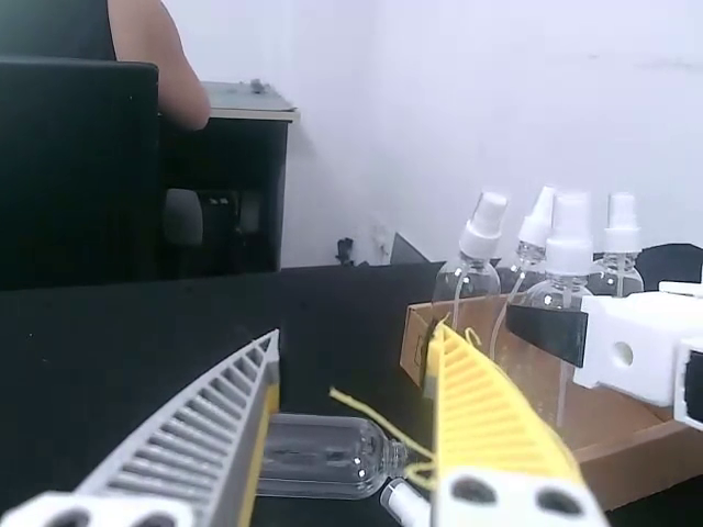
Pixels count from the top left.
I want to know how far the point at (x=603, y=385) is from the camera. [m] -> 0.207 m
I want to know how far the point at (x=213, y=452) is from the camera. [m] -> 0.088 m
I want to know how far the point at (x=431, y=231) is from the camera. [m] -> 1.270 m
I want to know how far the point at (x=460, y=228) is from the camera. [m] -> 1.149 m
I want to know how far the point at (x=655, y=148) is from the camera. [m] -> 0.708 m
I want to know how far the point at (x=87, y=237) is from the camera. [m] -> 0.715 m
